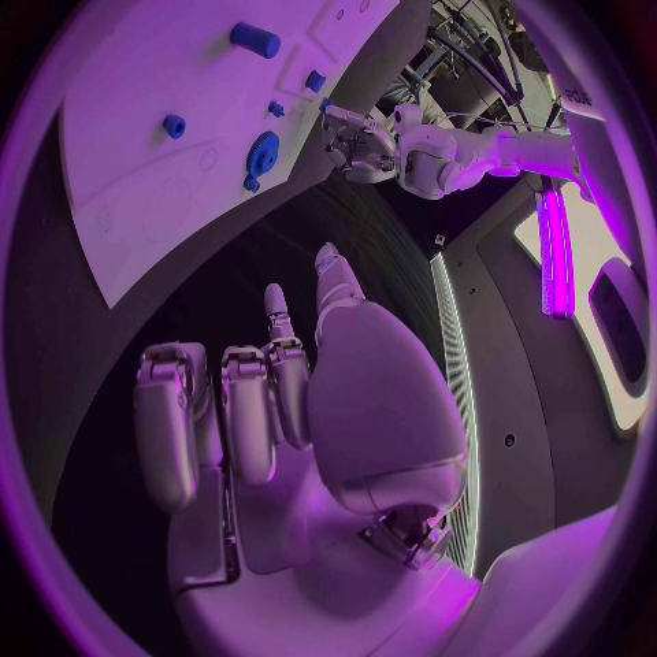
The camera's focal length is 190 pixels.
With pixel (x=258, y=162) as zero, what's the depth of pixel (x=475, y=251) (centimetres)? Round it. Tell me briefly.
The gap is 187 cm.

How far into the scene is pixel (x=289, y=127), counting from the camera (centimetres)? Round it. Tell me briefly.
23 cm from the camera.

Quick one: pixel (x=226, y=136) nearer the lens than pixel (x=471, y=215)? True or false?
true

I'm wondering how far pixel (x=226, y=136) is from pixel (x=471, y=215). Answer in centimetres. Round it. Tell me briefly.
About 356 cm apart.

Is the distance from the camera to pixel (x=271, y=193) greater than the distance to pixel (x=242, y=173)? True or false?
true

If you measured straight from pixel (x=258, y=162) to pixel (x=475, y=251) with a ruler, what would you get (centimetres)? Round it. Tell me briefly.
It comes to 308 cm.

